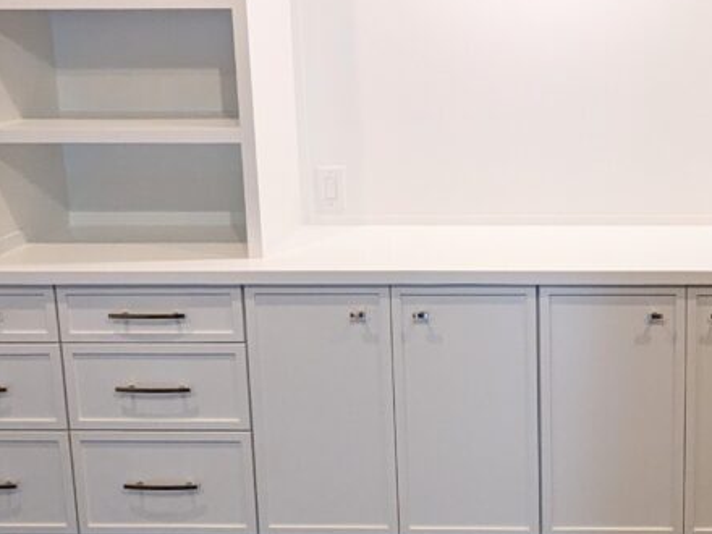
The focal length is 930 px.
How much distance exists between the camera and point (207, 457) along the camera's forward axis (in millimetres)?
2827

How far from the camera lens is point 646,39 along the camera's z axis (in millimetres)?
2688

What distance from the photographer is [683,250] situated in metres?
2.51

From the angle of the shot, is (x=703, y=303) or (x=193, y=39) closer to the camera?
(x=703, y=303)

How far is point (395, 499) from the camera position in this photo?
107 inches

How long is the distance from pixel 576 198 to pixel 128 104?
142 centimetres

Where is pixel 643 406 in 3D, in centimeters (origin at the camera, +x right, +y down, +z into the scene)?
(78, 38, 247)

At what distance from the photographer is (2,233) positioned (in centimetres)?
298

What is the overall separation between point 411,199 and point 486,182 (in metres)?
0.24

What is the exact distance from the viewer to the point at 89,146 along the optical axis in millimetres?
3179

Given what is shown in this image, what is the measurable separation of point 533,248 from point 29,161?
5.05ft

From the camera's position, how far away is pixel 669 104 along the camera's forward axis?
107 inches

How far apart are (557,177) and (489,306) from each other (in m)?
0.59

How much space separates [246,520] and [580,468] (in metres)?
0.94

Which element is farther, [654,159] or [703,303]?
[654,159]

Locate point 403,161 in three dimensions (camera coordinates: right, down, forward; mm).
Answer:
(161, -337, 2982)

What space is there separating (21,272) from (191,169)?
1.89 ft

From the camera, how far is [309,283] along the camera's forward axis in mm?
2623

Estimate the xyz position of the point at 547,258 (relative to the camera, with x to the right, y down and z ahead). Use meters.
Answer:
(0.53, -0.02, 2.53)

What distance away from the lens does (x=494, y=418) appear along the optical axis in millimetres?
2593
